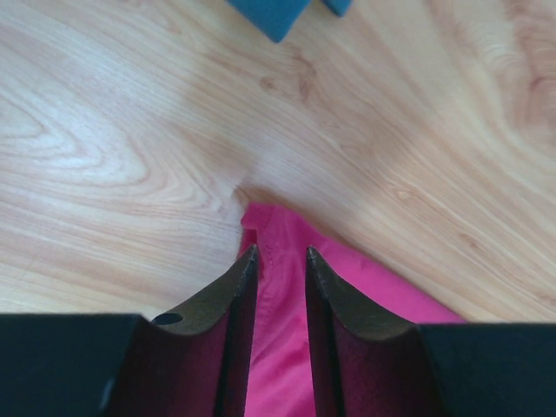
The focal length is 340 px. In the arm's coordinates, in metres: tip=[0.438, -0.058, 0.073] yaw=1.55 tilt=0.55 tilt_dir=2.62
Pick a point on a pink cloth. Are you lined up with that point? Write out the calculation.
Pink cloth: at (281, 386)
Where the gripper would land: (254, 210)
Offset right in the image ≈ 0.017 m
Offset up in the image ≈ -0.151 m
Image right, in the arm's axes = (cos(yaw), sin(yaw)) = (cos(1.55), sin(1.55)) = (0.021, 1.000)
Image up, in the arm's axes = (-sin(yaw), cos(yaw)) = (-1.000, 0.021)
Move = offset right × image right + offset up × image up = 0.017 × (0.021, 1.000) + (-0.151) × (-1.000, 0.021) = (0.151, 0.014) m
Goal = tip + move = (0.438, -0.058) + (0.151, 0.014) = (0.589, -0.044) m
Length of the move = √(0.151² + 0.014²) = 0.152 m
Lined up (within 0.02 m)? 0.152 ≥ 0.02, so no
